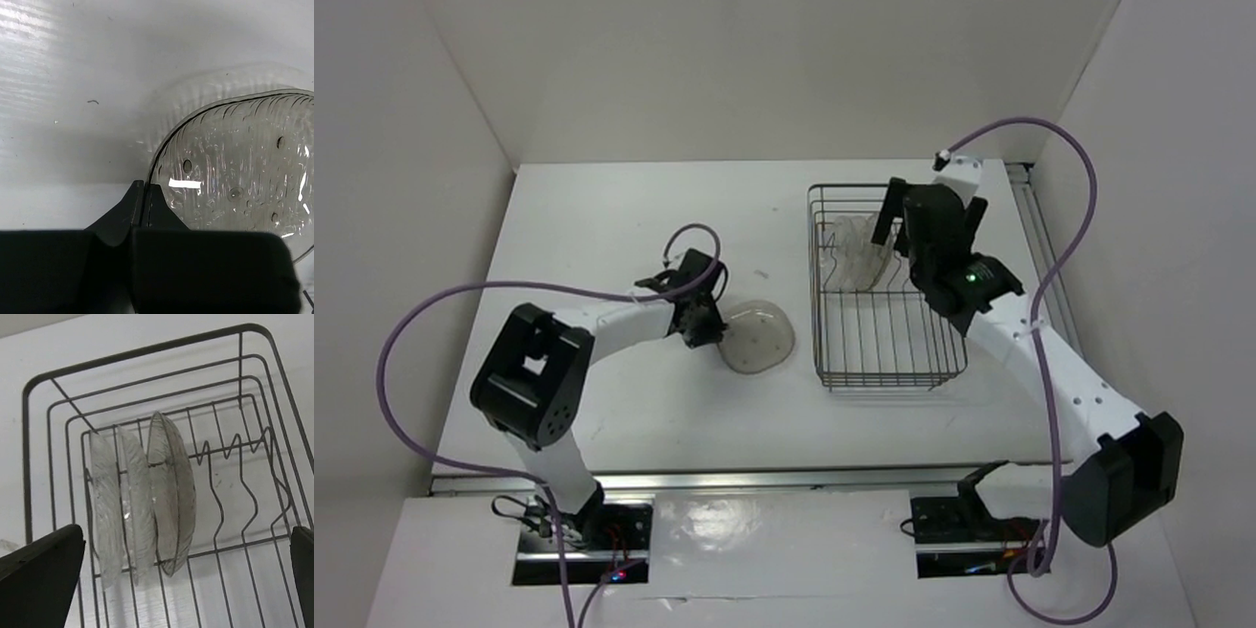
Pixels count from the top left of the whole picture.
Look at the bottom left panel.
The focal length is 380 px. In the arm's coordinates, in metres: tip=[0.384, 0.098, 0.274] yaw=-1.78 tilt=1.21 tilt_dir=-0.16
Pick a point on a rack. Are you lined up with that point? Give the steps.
Rack: at (163, 347)
Where the gripper would land if lowered vertically: (232, 586)
Gap right in the image ≈ -0.053 m
Gap up in the image ≈ 0.216 m
Image right, in the arm's axes = (cos(yaw), sin(yaw)) = (cos(-1.78), sin(-1.78)) = (-0.208, -0.978)
Image up, in the arm's axes = (-sin(yaw), cos(yaw)) = (0.978, -0.208)
Move = gap right * image right + gap up * image up = -0.053 * (-0.208, -0.978) + 0.216 * (0.978, -0.208) = (0.222, 0.007) m
Target = tip + move = (0.384, 0.098) + (0.222, 0.007) = (0.606, 0.105) m
Distance to move = sqrt(0.222^2 + 0.007^2) = 0.222 m
Lined up (within 0.02 m)? 0.222 >= 0.02, so no
